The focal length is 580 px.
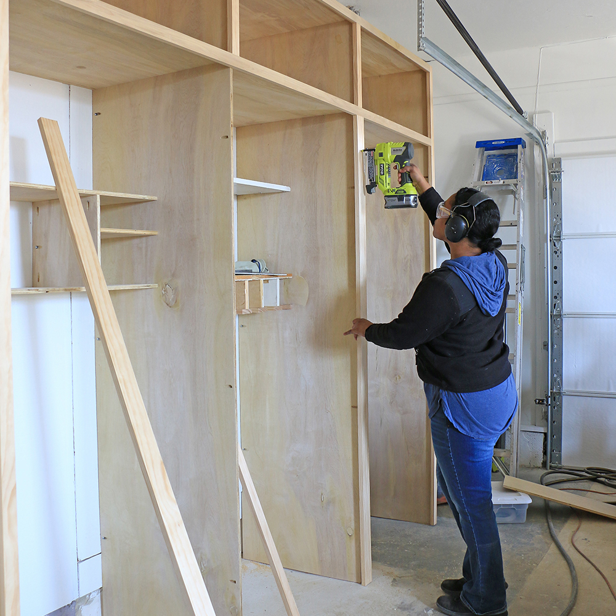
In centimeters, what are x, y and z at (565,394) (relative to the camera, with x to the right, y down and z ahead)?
(191, 64, 433)

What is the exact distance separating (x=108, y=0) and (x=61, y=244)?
757 mm

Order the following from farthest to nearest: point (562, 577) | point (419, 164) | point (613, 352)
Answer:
point (613, 352) > point (419, 164) > point (562, 577)

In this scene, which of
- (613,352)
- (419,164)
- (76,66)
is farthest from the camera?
(613,352)

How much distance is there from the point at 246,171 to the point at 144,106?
0.83 m

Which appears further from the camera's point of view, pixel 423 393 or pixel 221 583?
pixel 423 393

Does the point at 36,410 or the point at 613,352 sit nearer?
the point at 36,410

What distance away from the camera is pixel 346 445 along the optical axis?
8.60 feet

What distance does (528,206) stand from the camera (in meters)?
4.41

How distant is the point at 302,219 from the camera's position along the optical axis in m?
2.69

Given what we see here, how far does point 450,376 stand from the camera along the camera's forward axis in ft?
7.38

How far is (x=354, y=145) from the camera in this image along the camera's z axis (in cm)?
256

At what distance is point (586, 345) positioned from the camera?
427cm

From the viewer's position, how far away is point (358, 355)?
8.52ft

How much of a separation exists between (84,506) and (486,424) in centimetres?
155

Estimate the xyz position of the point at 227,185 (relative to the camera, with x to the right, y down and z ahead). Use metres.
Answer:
(-0.26, -0.40, 1.91)

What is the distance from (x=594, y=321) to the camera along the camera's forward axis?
13.9 feet

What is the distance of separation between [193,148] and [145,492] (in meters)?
1.22

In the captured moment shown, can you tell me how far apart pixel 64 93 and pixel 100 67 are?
0.25 meters

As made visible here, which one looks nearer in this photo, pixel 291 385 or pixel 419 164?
pixel 291 385

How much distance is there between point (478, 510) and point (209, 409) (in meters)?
1.14

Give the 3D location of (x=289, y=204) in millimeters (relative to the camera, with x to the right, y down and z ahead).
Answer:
(-87, -479, 2713)

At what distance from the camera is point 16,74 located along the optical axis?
6.33 ft
